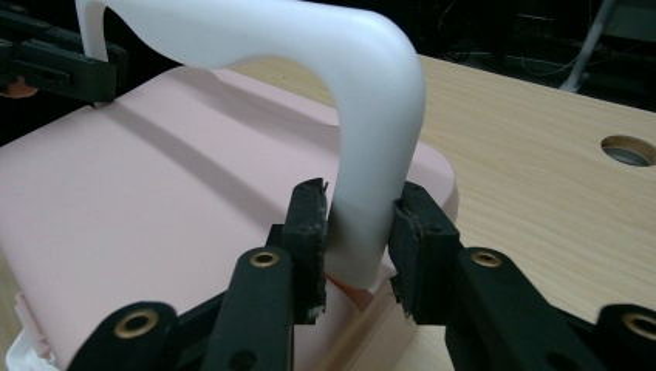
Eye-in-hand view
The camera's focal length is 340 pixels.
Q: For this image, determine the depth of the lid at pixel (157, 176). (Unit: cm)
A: 17 centimeters
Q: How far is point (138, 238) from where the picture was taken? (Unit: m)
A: 0.13 meters
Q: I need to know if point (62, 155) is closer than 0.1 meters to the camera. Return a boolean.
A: false
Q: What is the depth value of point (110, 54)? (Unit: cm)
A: 20 centimeters
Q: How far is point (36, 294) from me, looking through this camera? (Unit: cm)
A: 11 centimeters
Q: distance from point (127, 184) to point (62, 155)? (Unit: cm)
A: 5 centimeters
